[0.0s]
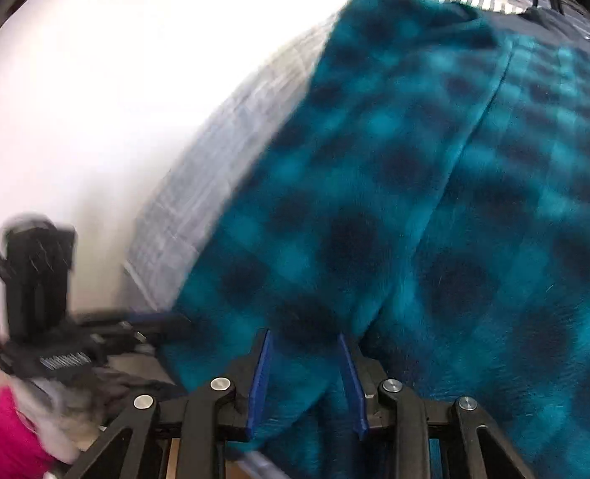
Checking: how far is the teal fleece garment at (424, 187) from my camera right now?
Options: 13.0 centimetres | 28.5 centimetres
13.0 centimetres
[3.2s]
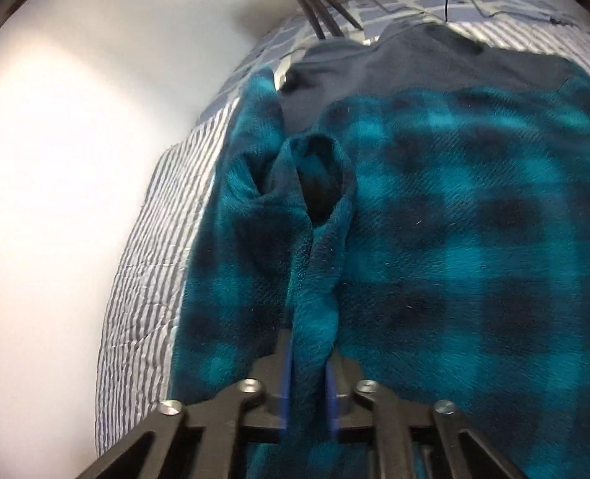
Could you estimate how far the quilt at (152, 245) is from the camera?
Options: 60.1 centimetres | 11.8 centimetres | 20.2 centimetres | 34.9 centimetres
34.9 centimetres
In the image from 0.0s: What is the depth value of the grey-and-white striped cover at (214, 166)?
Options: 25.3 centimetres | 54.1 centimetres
25.3 centimetres
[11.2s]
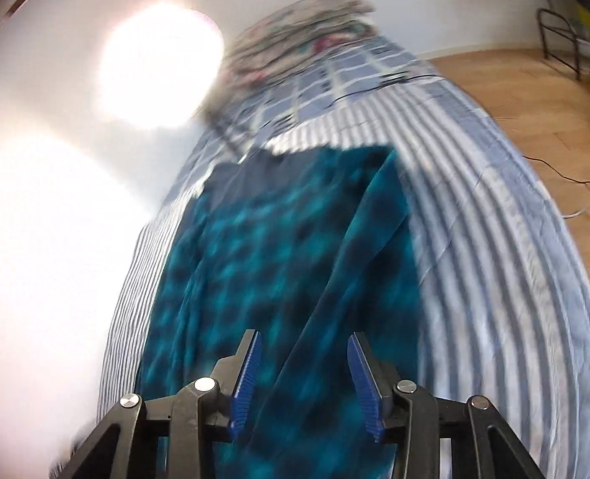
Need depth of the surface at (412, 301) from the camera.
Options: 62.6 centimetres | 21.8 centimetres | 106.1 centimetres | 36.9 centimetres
21.8 centimetres
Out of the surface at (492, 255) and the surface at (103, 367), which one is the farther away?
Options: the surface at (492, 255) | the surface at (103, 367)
the surface at (103, 367)
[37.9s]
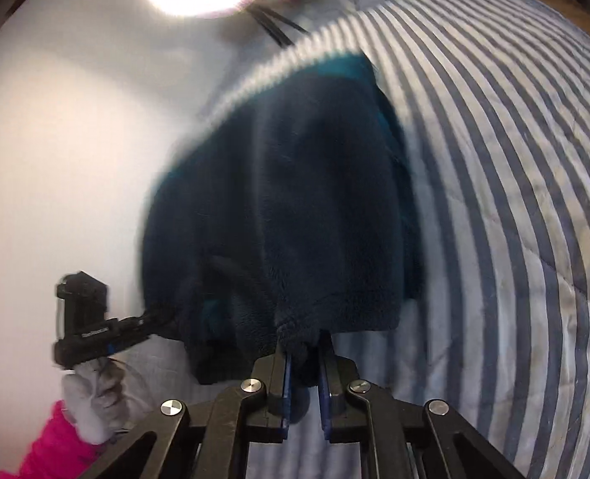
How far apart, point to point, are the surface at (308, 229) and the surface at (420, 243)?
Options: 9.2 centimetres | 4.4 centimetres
9.2 centimetres
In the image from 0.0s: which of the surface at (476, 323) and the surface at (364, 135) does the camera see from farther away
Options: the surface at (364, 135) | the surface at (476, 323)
the surface at (364, 135)
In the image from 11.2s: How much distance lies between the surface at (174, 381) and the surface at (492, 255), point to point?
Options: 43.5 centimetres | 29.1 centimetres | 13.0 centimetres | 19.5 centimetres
43.5 centimetres
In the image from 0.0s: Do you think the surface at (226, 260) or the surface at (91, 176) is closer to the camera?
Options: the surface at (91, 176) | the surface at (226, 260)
the surface at (226, 260)
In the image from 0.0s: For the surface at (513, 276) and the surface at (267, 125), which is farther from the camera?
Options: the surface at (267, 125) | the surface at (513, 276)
the surface at (267, 125)
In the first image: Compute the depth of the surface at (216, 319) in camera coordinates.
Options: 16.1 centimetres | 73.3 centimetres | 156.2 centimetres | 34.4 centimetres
16.1 centimetres
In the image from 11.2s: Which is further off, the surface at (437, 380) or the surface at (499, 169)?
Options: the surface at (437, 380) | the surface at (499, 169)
the surface at (499, 169)
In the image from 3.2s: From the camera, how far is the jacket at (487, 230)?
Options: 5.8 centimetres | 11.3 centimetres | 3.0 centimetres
11.3 centimetres
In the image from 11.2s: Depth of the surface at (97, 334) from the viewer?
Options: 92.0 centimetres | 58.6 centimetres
58.6 centimetres
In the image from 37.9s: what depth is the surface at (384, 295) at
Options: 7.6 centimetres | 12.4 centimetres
12.4 centimetres
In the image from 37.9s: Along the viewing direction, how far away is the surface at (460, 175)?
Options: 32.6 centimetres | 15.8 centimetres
15.8 centimetres
